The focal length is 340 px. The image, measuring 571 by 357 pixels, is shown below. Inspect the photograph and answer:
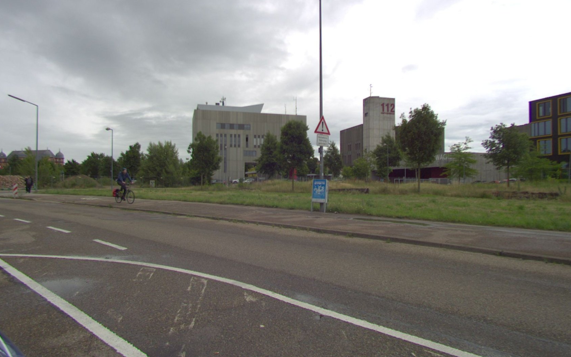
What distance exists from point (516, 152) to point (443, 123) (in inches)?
515

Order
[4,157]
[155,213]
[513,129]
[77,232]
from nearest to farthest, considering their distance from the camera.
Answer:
[77,232], [155,213], [4,157], [513,129]

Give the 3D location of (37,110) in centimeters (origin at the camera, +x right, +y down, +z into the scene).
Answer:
(-2415, -639, 3189)

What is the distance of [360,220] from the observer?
10.6m

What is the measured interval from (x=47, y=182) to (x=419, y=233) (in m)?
59.4

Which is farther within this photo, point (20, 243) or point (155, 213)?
point (155, 213)

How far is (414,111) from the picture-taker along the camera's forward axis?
25159 millimetres

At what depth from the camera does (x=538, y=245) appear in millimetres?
6393

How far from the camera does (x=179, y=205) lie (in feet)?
60.5

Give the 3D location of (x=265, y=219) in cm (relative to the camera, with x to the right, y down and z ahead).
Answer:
(-67, 131, 1111)

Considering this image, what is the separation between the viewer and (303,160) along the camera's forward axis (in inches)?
1272

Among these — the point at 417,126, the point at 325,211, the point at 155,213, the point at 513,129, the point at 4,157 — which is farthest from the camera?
the point at 513,129

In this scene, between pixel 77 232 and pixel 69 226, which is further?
pixel 69 226

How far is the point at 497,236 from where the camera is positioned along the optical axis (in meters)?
7.45

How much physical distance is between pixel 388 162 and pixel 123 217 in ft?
172

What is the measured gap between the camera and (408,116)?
26.5 metres

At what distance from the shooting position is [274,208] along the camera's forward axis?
1512cm

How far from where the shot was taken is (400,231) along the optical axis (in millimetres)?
8189

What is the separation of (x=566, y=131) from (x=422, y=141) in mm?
52498

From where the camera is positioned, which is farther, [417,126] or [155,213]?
[417,126]

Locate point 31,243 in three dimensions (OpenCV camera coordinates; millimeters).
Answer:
(-6009, 1489, 7781)

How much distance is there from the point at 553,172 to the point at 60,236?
53.6 metres

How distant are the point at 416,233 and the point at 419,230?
0.63m
